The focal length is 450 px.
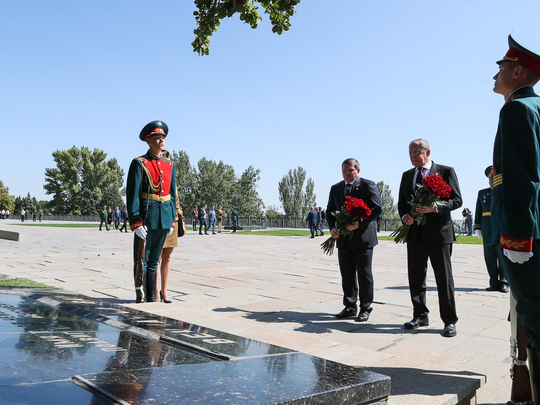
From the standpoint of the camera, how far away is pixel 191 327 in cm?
314

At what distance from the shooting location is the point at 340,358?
297cm

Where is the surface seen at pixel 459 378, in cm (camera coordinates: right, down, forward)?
(111, 103, 262)

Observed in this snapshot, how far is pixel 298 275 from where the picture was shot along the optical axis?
8.10 m

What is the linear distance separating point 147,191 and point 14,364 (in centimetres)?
304

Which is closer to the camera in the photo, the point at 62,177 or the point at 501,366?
the point at 501,366

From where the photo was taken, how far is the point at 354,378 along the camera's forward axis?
6.79 feet

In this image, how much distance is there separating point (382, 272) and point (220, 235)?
1752 centimetres

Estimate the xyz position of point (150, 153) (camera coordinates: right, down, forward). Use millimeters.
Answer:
(-1338, -550, 5091)

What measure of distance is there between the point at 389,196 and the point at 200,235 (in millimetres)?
49130

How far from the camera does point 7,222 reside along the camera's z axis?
4698 centimetres

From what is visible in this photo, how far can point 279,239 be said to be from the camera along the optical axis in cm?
2223

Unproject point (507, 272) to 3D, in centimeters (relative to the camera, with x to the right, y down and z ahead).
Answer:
(127, 37, 238)

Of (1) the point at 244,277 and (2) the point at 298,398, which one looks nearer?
(2) the point at 298,398

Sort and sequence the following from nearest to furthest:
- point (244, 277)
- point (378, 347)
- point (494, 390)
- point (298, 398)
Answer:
point (298, 398), point (494, 390), point (378, 347), point (244, 277)

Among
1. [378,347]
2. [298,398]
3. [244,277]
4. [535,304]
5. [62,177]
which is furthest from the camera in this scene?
[62,177]

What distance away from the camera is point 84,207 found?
253 ft

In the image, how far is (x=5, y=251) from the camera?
40.3 ft

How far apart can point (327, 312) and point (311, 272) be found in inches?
141

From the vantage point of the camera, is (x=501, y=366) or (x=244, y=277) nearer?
(x=501, y=366)

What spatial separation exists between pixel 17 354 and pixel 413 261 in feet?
11.0

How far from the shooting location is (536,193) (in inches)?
90.0

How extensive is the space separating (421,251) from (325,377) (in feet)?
8.33
